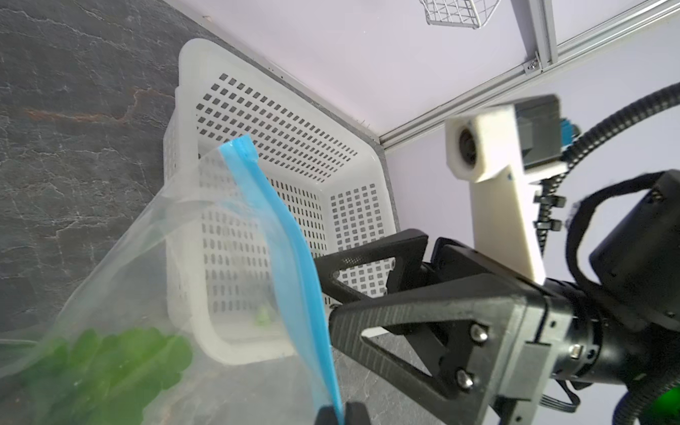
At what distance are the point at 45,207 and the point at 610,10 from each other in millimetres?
897

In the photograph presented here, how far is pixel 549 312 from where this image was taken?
0.479 ft

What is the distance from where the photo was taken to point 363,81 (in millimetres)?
711

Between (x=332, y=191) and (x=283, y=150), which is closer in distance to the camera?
(x=283, y=150)

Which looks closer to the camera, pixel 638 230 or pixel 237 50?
pixel 638 230

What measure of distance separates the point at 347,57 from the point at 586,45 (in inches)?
18.80

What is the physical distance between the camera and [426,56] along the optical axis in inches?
26.93

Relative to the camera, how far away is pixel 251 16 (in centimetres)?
51.9

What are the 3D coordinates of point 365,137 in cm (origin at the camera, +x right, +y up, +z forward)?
(6.2, 17.1, 85.6)

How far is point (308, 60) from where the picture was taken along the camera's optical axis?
0.627 meters

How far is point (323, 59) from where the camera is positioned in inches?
24.91

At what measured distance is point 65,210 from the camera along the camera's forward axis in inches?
10.72

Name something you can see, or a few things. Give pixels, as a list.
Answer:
- zipper (295, 258)

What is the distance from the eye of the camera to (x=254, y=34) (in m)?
0.546

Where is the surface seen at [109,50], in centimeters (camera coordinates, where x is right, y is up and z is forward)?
(-23.1, 15.1, 34.6)

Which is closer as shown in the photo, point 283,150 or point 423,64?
point 283,150

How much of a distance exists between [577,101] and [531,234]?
27.58 inches

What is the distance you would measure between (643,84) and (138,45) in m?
0.839
